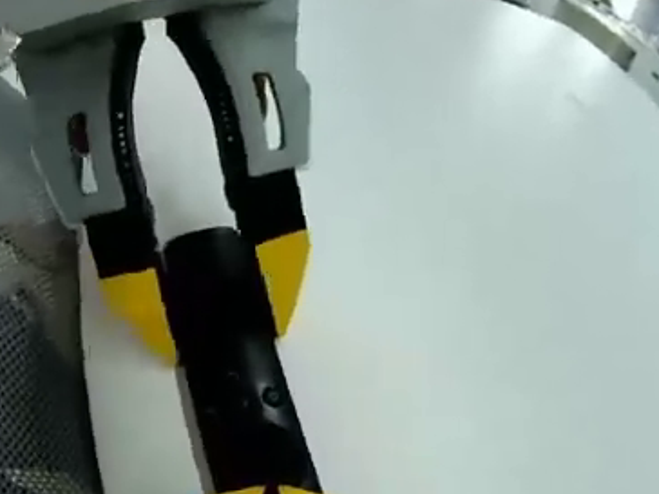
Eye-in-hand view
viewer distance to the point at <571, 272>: 22.6 centimetres
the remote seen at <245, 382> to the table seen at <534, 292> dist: 17.7 centimetres
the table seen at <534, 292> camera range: 21.0 centimetres
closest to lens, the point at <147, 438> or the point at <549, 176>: the point at <147, 438>
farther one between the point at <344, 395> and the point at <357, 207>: the point at <357, 207>
